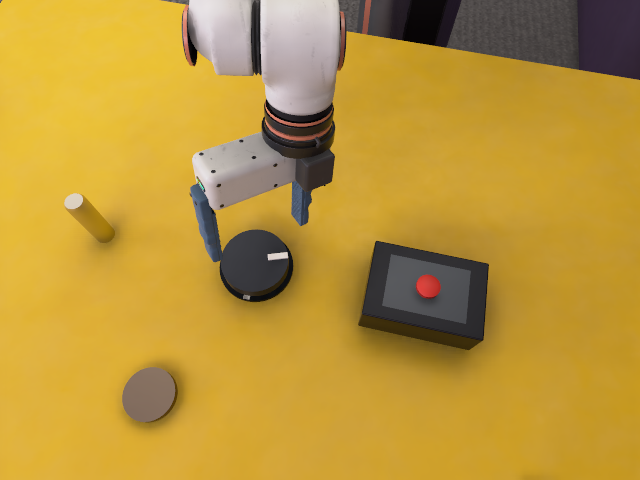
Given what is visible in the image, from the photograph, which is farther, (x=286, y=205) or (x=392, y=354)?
(x=286, y=205)

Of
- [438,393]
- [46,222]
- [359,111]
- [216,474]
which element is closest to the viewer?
[216,474]

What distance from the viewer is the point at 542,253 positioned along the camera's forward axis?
0.574 metres

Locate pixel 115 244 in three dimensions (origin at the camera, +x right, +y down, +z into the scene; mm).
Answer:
(-257, 6, 574)

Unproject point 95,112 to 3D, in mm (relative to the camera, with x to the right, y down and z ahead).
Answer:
(-327, -186, 664)

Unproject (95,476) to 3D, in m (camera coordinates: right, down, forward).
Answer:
(-0.228, 0.240, 0.463)

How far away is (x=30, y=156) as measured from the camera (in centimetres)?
63.0

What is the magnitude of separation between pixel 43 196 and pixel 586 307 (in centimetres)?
70.0

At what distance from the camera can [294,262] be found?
565 millimetres

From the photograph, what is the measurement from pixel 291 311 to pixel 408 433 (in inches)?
7.25

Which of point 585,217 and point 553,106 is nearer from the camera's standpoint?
point 585,217

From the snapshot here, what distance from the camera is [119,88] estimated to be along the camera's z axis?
2.243ft

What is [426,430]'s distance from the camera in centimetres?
48.4

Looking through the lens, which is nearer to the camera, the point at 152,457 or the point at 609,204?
the point at 152,457

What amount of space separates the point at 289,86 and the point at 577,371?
440mm

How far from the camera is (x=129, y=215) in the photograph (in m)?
0.592

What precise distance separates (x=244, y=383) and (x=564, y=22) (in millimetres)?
2112

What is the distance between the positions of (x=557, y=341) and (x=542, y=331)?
1.9 cm

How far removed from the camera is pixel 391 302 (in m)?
0.492

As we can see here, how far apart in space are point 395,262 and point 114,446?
1.169 feet

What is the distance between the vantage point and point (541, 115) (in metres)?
0.668

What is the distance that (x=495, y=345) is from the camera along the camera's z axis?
52.4cm

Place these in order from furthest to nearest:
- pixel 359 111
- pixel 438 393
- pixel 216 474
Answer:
pixel 359 111 → pixel 438 393 → pixel 216 474
